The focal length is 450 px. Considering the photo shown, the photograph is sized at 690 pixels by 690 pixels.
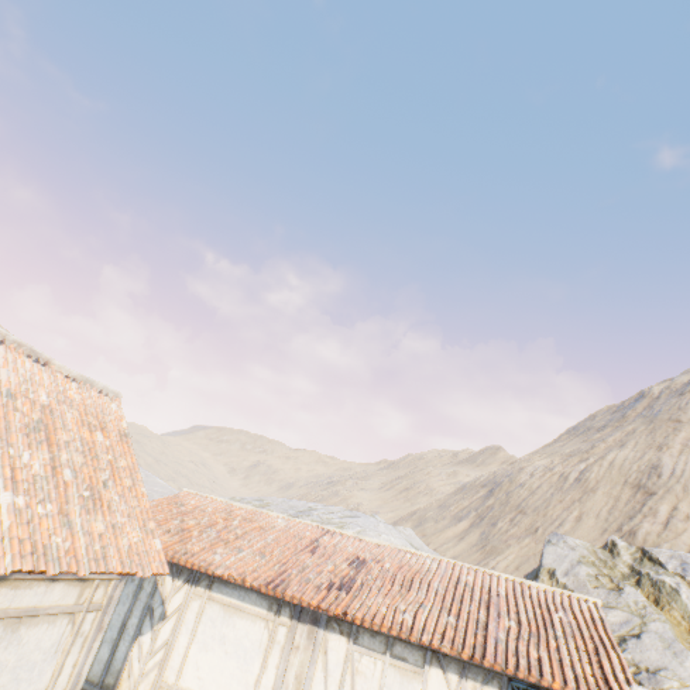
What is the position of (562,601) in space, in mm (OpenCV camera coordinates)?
(5173, 6066, 10749)

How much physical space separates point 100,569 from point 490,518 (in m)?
54.7

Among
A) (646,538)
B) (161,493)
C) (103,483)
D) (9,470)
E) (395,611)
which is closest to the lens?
(9,470)

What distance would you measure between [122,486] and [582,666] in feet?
30.0

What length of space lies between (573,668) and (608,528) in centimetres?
4026

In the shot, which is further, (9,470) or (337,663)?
(337,663)

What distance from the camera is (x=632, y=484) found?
46.5m

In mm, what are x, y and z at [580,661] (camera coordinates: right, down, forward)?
(4355, 5800, 8373)

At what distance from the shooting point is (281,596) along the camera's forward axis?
30.6 feet

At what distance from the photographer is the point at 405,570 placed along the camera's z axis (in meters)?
11.2

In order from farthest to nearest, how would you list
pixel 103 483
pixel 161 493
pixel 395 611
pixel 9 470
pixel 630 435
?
pixel 630 435 > pixel 161 493 > pixel 395 611 > pixel 103 483 > pixel 9 470

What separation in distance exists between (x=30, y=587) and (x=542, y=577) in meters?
18.6

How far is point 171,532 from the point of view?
1159 centimetres

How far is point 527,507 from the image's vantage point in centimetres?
5202

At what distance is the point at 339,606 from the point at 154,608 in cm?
477

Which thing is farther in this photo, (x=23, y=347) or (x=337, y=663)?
(x=337, y=663)

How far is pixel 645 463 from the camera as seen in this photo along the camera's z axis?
48753 mm

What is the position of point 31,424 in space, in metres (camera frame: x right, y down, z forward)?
(-5.13, 1.29, 7.65)

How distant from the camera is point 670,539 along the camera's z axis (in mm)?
35300

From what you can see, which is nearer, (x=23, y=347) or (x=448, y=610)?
(x=23, y=347)

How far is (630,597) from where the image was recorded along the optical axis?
52.2 ft

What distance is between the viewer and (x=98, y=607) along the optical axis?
7342 mm

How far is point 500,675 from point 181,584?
23.4 ft
